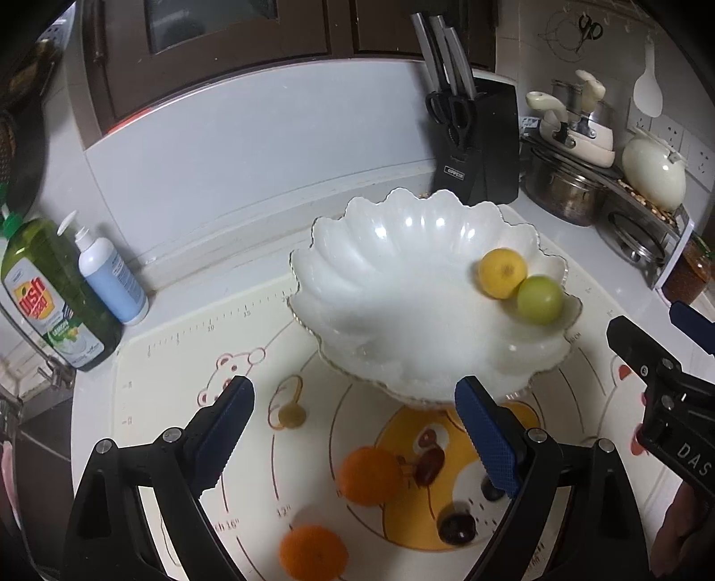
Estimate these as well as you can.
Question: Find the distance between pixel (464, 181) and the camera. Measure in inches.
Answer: 14.7 inches

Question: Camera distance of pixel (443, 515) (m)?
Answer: 0.158 meters

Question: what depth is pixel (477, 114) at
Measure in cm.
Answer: 27.6 centimeters

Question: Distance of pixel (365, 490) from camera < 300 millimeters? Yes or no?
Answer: yes

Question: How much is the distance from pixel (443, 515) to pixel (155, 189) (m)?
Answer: 0.475 meters

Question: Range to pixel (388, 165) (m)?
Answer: 0.422 meters

